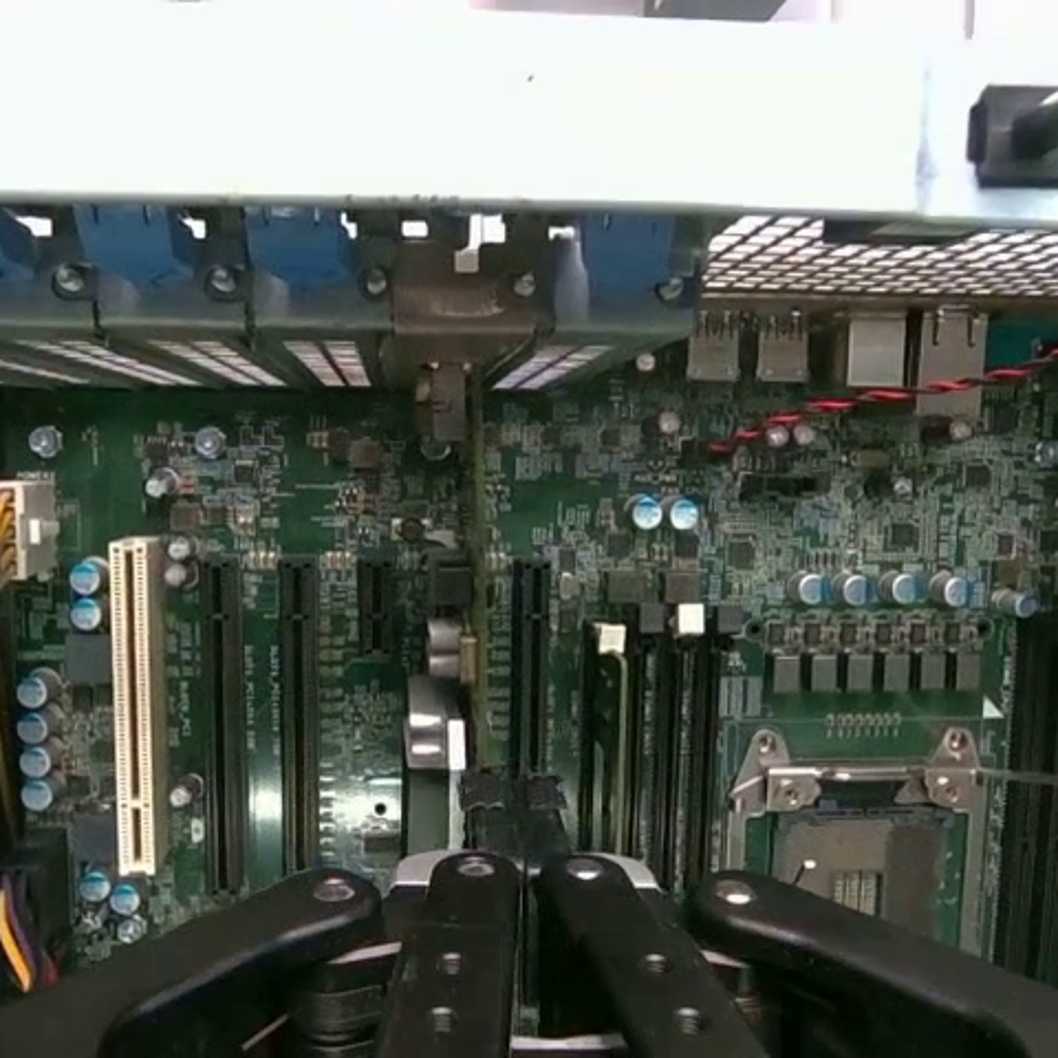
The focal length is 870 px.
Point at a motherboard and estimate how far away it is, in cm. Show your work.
Pixel: (316, 616)
Edges: (15, 652), (1043, 655)
Size in pixels = √((1043 − 15)² + (655 − 652)²) = 1028 px
True size ≈ 28.3 cm
Distance = focal length × true size / size in pixels = 870 × 28.3 / 1028 = 24.0 cm
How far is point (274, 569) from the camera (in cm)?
23.1
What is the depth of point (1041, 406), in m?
0.241
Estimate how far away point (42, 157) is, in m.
0.076
